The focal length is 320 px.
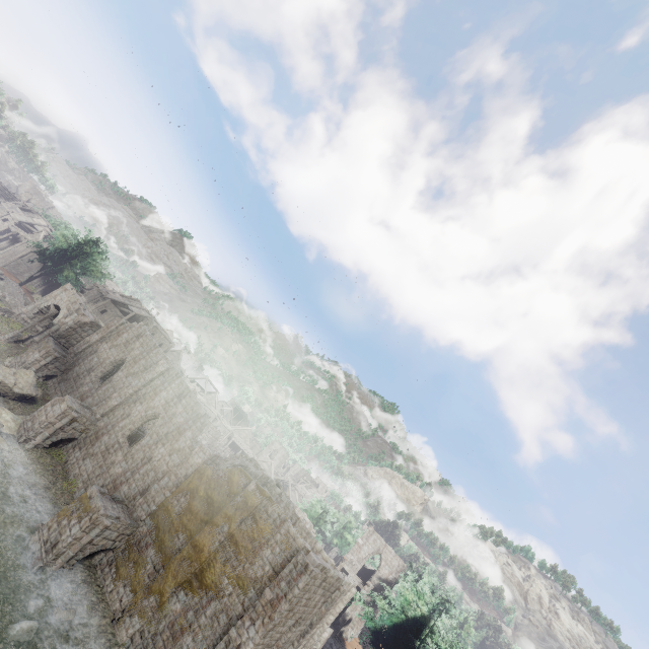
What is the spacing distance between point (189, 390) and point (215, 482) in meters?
8.35

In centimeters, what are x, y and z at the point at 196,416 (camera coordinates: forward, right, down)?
(2459, -972, 696)

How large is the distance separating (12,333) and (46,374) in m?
6.33

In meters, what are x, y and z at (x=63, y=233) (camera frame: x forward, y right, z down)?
(52.53, -42.27, -14.69)

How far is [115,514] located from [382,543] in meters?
35.5

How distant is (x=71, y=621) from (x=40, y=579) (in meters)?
2.64

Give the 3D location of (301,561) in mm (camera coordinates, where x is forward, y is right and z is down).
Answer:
(17094, -1202, 12473)

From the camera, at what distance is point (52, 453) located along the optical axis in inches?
942

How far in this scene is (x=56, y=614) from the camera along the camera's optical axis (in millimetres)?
15406

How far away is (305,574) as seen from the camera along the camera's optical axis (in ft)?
54.8

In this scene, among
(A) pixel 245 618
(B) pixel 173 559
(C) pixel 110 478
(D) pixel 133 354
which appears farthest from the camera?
(D) pixel 133 354

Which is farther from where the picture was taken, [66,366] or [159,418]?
[66,366]

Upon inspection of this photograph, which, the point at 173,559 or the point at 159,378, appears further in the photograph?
the point at 159,378

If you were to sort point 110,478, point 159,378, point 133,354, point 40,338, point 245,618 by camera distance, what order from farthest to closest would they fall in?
point 40,338, point 133,354, point 159,378, point 110,478, point 245,618

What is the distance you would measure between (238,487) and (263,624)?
6801 mm

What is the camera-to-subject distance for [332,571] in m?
19.7

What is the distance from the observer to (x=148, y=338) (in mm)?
31531

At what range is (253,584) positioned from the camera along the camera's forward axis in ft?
55.9

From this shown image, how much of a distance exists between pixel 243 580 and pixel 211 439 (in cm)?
3720

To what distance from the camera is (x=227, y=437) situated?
70.9 m

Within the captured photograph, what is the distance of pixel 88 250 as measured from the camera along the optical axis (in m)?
52.3

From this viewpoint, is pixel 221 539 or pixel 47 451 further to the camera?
pixel 47 451

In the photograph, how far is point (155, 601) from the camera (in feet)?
56.3
